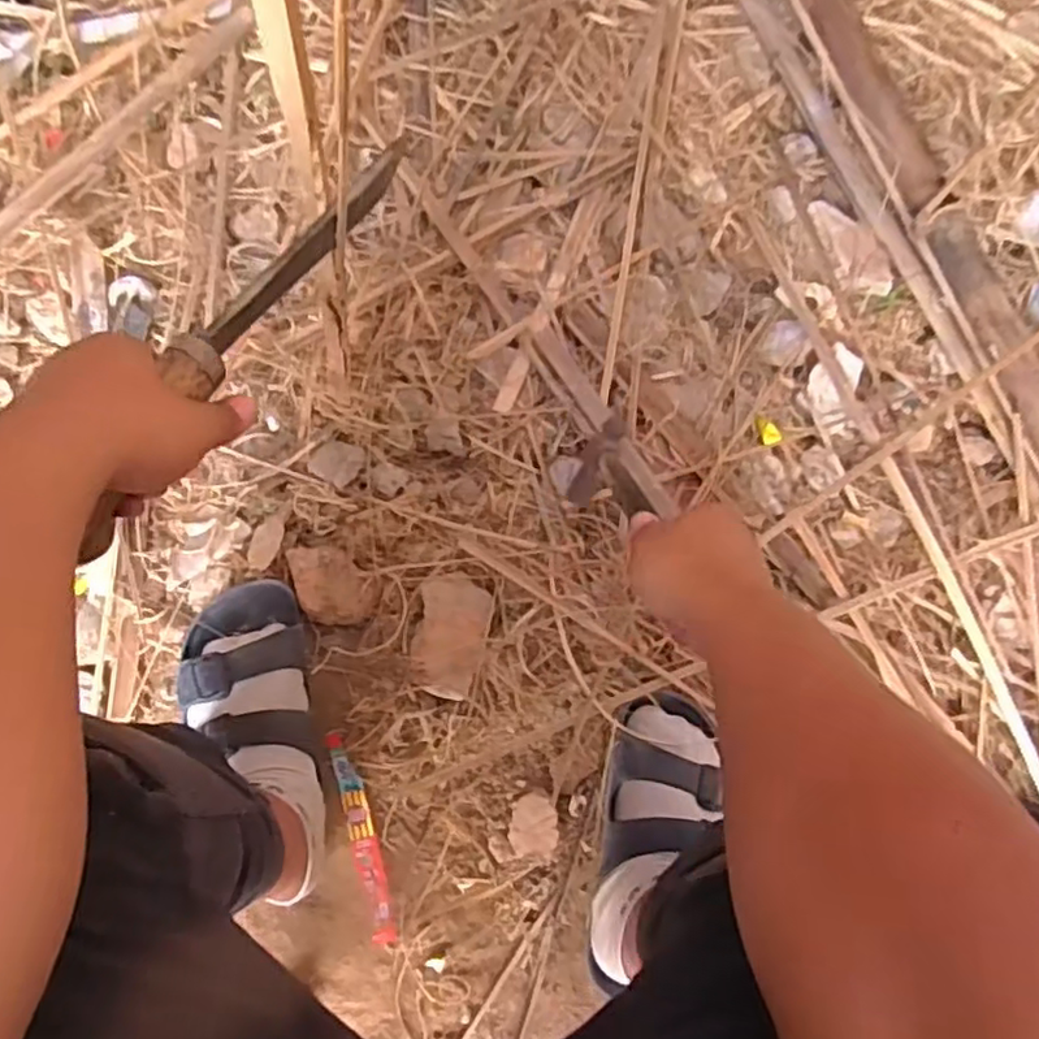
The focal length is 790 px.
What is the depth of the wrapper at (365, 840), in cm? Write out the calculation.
Edge pixels: (339, 737), (389, 946)
True span ≈ 19.1 cm
Span in pixels = √((389 - 339)² + (946 - 737)²) = 215 px
Distance = focal length · true span / span in pixels = 790 · 19.1 / 215 = 70.2 cm
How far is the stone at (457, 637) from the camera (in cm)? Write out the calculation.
Edge pixels: (462, 574), (441, 699)
True span ≈ 11.0 cm
Span in pixels = √((462 - 441)² + (699 - 574)²) = 127 px
Distance = focal length · true span / span in pixels = 790 · 11.0 / 127 = 68.4 cm
